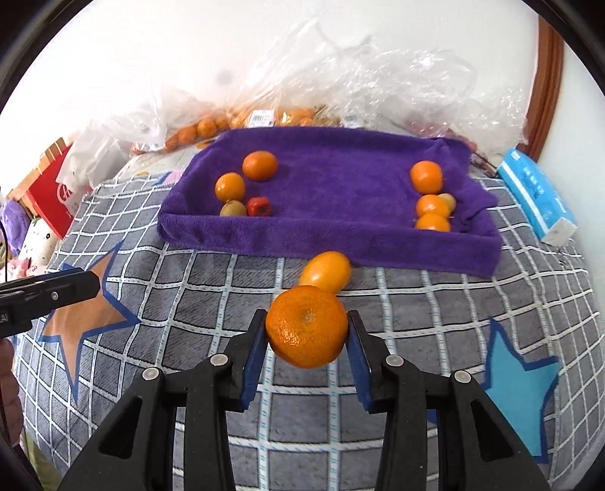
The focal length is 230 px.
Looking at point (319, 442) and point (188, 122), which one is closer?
point (319, 442)

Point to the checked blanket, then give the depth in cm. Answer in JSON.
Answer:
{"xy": [227, 287], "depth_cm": 18.2}

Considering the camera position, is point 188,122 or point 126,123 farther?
point 188,122

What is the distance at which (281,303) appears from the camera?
10.3 cm

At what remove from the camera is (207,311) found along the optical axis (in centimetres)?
16.8

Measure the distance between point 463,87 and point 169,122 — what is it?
0.47 m

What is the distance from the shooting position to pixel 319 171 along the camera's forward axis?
0.27m

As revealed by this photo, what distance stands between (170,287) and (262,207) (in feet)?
0.37

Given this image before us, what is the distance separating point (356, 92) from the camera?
0.30m

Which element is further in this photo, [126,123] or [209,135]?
[209,135]

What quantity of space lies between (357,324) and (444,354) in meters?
0.10

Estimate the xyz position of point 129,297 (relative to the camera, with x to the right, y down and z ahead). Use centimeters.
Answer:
(-16.9, 3.8, 17.3)

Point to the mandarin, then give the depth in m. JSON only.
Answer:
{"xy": [306, 327], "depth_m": 0.092}

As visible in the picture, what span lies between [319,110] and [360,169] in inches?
7.03

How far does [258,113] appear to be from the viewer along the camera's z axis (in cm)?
35.3

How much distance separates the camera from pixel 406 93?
0.859 feet

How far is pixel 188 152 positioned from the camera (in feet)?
1.13

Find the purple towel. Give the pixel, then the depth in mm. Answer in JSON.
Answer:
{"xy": [340, 189], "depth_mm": 251}

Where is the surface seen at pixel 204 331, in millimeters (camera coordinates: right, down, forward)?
(-77, 56, 157)

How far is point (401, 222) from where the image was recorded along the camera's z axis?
218 mm
